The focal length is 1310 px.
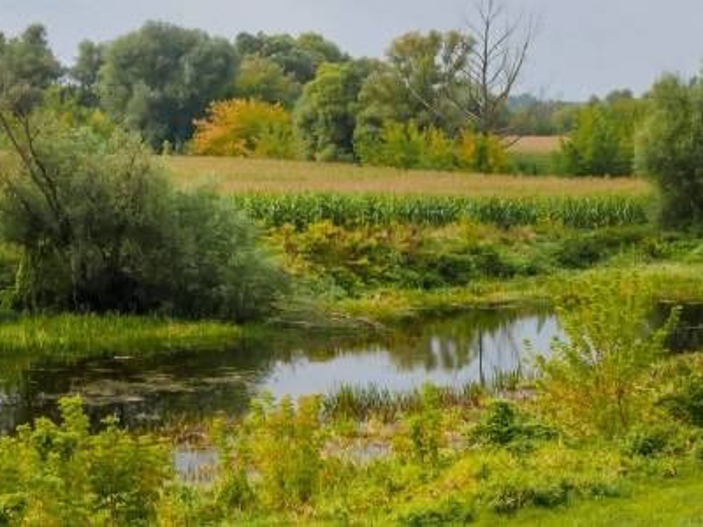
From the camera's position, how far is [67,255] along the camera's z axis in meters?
26.8

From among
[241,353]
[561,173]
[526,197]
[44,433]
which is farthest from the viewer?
[561,173]

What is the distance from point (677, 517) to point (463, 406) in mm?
8951

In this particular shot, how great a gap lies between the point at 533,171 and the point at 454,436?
54642 millimetres

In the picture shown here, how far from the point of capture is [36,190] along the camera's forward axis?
1052 inches

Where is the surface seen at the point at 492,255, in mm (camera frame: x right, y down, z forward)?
(3995, -225, 37436)

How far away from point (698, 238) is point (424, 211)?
29.2ft

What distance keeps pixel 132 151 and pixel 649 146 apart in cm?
2219

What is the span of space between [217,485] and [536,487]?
3.16 m

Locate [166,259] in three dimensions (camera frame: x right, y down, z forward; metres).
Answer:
(-3.84, -0.09, 26.94)

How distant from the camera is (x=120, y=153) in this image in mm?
27024

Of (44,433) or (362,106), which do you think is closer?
(44,433)

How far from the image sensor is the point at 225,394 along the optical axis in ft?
68.2

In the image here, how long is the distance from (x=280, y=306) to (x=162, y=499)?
17.7 meters

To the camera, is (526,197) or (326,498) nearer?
(326,498)

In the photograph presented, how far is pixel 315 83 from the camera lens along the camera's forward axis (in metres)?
74.9

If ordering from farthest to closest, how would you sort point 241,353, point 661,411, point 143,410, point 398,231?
point 398,231 > point 241,353 > point 143,410 > point 661,411

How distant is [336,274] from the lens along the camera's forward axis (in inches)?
1312

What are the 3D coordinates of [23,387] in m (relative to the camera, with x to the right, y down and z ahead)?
(-5.34, 2.02, 21.06)

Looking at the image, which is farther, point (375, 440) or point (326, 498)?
point (375, 440)

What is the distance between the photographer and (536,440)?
1371cm

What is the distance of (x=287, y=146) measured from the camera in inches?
2935

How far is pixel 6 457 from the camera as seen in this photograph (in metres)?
10.9
